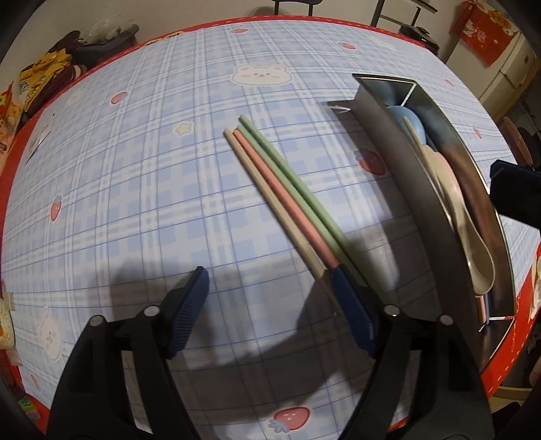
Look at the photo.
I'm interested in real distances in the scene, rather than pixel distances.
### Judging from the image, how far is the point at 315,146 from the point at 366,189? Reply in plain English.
Roughly 5.3 centimetres.

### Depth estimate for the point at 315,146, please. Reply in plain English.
Roughly 16.0 centimetres from the viewpoint.

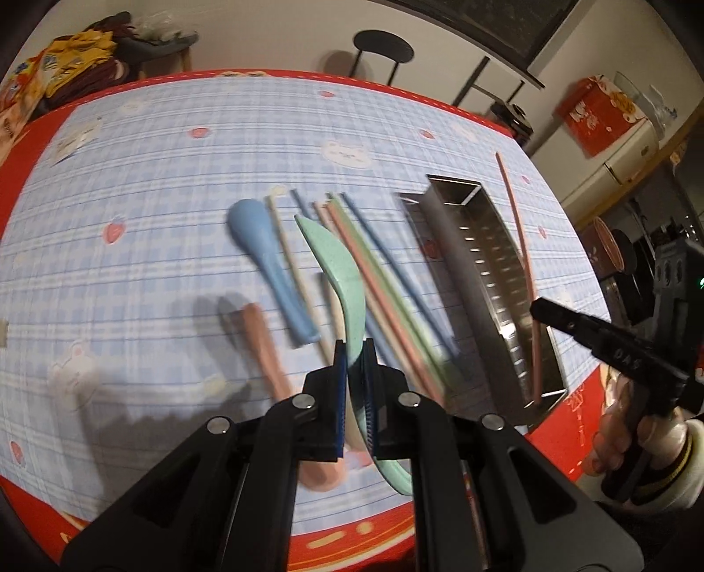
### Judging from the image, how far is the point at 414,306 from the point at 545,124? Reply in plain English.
Roughly 216.4 centimetres.

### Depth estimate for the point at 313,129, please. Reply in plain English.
Roughly 31.6 centimetres from the viewpoint.

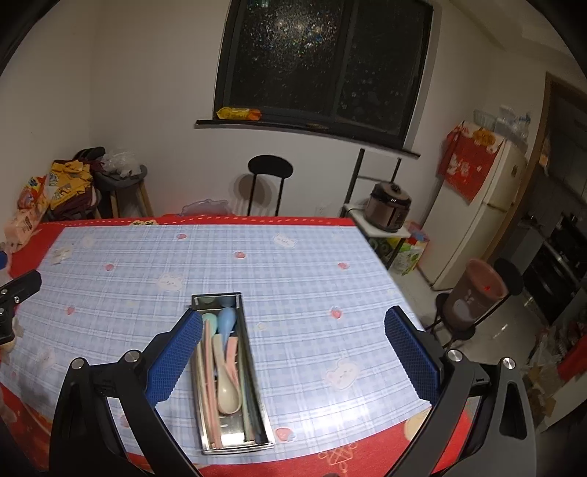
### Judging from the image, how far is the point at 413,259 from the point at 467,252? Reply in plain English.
Roughly 47.6 centimetres.

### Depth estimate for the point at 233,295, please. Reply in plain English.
Roughly 41.3 centimetres from the viewpoint.

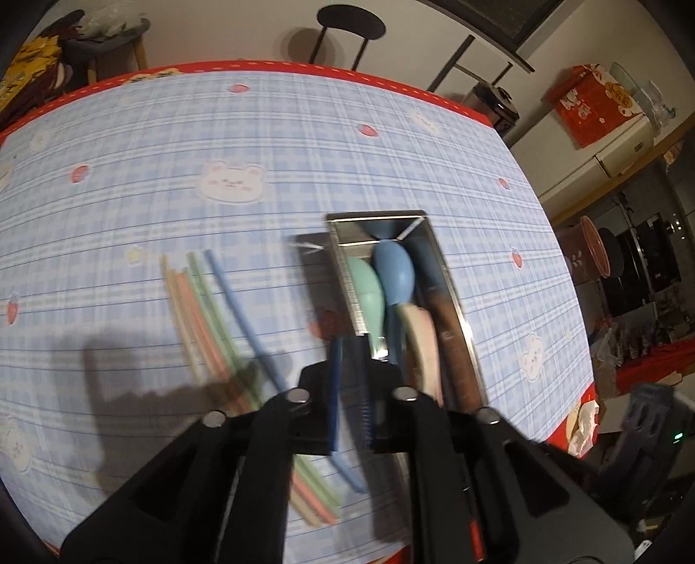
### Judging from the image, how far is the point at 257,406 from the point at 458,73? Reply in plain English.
Roughly 159.5 centimetres.

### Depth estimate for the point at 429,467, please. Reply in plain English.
Roughly 4.8 centimetres from the viewpoint.

